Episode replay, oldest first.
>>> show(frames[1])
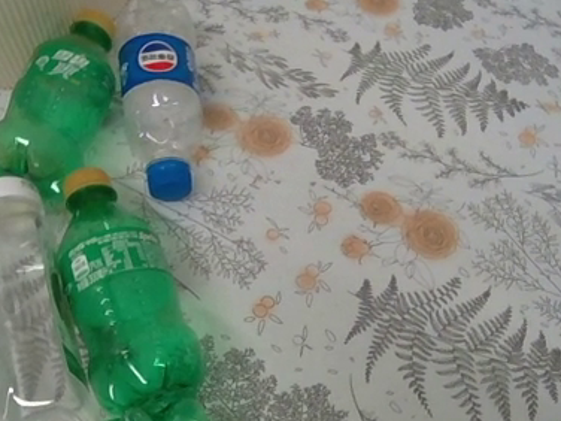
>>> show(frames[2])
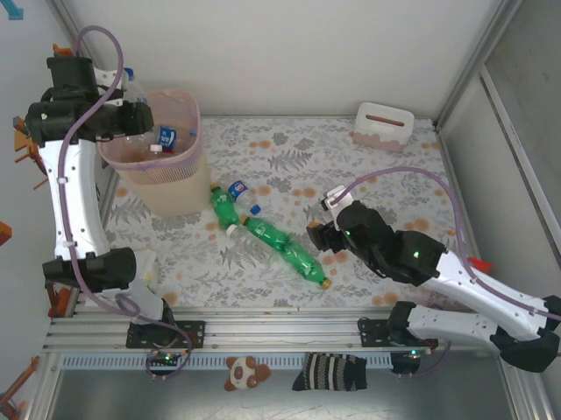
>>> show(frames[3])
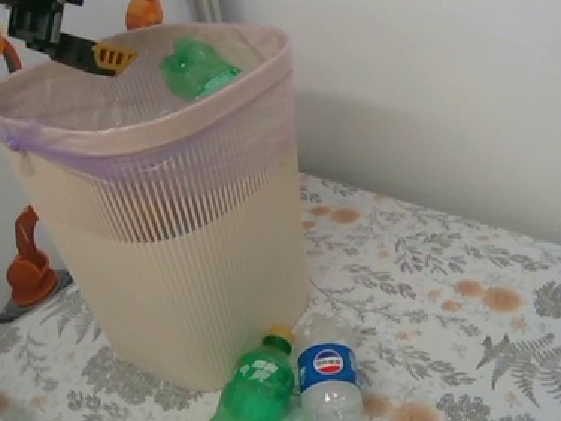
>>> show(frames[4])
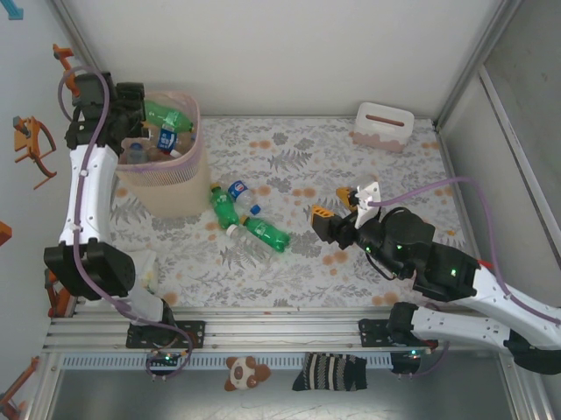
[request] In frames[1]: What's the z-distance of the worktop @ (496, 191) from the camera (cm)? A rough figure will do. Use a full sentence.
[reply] The worktop @ (496, 191) appears at a camera distance of 44 cm.
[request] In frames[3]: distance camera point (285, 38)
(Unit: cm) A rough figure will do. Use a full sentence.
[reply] The depth of point (285, 38) is 55 cm.
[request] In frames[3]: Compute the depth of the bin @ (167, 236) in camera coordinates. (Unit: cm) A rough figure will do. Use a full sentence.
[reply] Looking through the camera, the bin @ (167, 236) is about 48 cm away.
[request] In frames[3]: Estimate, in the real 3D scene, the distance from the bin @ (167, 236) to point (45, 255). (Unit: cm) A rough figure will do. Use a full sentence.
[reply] A straight line from the bin @ (167, 236) to point (45, 255) would be 43 cm long.
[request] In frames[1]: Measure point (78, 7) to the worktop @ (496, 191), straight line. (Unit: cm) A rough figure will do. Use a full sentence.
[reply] The direct distance between point (78, 7) and the worktop @ (496, 191) works out to 35 cm.
